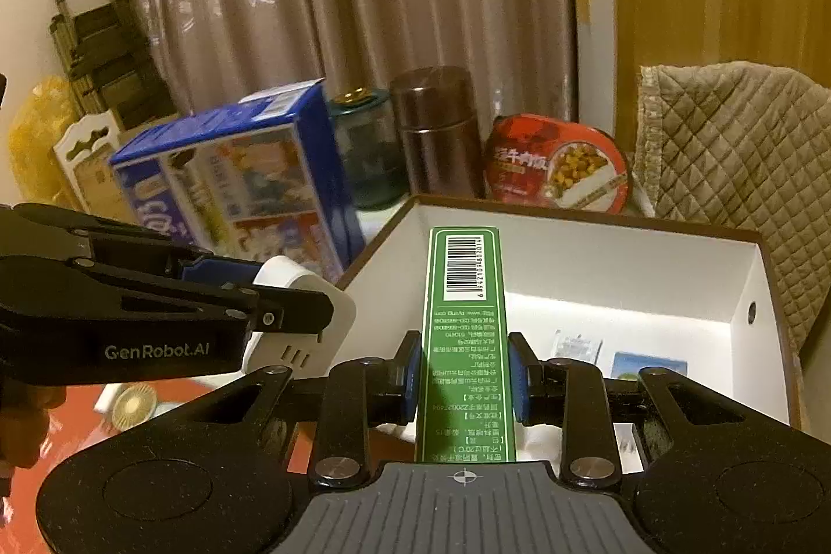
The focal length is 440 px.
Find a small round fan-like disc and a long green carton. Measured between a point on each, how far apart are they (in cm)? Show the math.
Small round fan-like disc: pixel (134, 409), depth ≈ 33.7 cm
Long green carton: pixel (466, 335), depth ≈ 13.0 cm
Gap across the image ≈ 37.8 cm
Depth gap = 33.7 - 13.0 = 20.7 cm
Distance = √(gap across the image² + depth gap²) = √(37.8² + 20.7²) = 43.1 cm
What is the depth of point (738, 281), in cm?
35.2
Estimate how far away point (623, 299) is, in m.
0.417
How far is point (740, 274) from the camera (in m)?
0.346
